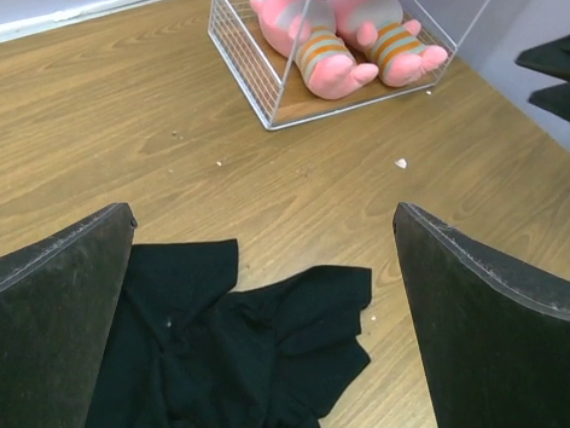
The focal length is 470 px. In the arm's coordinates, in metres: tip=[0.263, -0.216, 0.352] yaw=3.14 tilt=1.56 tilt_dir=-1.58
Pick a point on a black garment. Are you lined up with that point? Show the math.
Black garment: pixel (203, 363)
Spot straight below the gripper: (193, 408)
Offset right in the image ≈ 0.006 m
Offset up in the image ≈ 0.038 m
Image right, in the arm's axes = (cos(yaw), sin(yaw)) = (cos(3.14), sin(3.14)) = (-1.000, 0.002)
Image up, in the arm's axes = (-sin(yaw), cos(yaw)) = (-0.002, -1.000)
Move = offset right × image right + offset up × image up = 0.006 × (-1.000, 0.002) + 0.038 × (-0.002, -1.000) = (-0.006, -0.038) m
Goal = tip + move = (0.263, -0.216) + (-0.006, -0.038) = (0.257, -0.254) m
Length of the move = √((-0.006)² + (-0.038)²) = 0.038 m
Lined up (within 0.02 m)? 0.038 ≥ 0.02, so no
